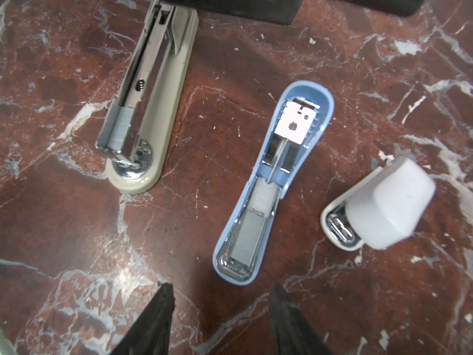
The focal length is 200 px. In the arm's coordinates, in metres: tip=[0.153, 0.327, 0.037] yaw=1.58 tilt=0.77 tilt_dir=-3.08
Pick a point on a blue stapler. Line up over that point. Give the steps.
Blue stapler: at (305, 105)
Spot straight below the gripper: (219, 282)
Offset right in the image: about 0.049 m
Offset up in the image: about 0.086 m
Image right, in the arm's axes = (cos(yaw), sin(yaw)) = (cos(1.58), sin(1.58)) = (-0.009, 1.000)
Image up, in the arm's axes = (-sin(yaw), cos(yaw)) = (-1.000, -0.009)
Move = offset right * image right + offset up * image up = 0.049 * (-0.009, 1.000) + 0.086 * (-1.000, -0.009) = (-0.086, 0.048) m
Target = tip + move = (0.153, 0.327) + (-0.086, 0.048) = (0.067, 0.375) m
Distance to move = sqrt((-0.086)^2 + 0.048^2) = 0.098 m
Lined up already (within 0.02 m)? 0.098 >= 0.02, so no
